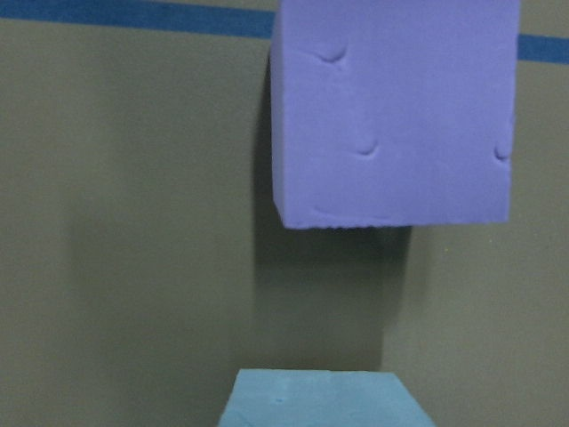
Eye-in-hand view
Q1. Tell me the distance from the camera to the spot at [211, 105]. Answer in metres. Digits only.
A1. 0.157

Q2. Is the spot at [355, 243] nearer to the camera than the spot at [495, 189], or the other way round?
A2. spot at [495, 189]

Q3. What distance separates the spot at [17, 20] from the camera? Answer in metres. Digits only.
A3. 0.147

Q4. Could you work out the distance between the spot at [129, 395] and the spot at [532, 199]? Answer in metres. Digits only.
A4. 0.189

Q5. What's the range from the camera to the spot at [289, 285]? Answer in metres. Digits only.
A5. 0.170

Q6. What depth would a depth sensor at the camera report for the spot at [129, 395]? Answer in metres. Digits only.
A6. 0.170

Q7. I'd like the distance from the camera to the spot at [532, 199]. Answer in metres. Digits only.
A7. 0.174

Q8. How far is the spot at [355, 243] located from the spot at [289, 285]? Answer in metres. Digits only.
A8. 0.032

